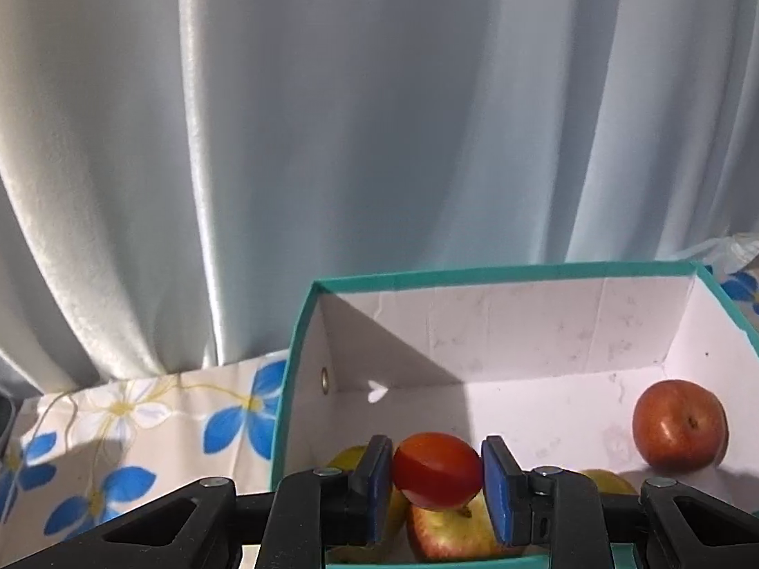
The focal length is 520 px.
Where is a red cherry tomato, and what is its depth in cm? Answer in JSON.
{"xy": [437, 470], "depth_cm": 13.4}
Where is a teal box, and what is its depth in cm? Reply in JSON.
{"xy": [545, 358], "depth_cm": 40.0}
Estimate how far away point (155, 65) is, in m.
0.27
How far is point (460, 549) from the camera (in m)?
0.25
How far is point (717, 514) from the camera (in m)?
0.08
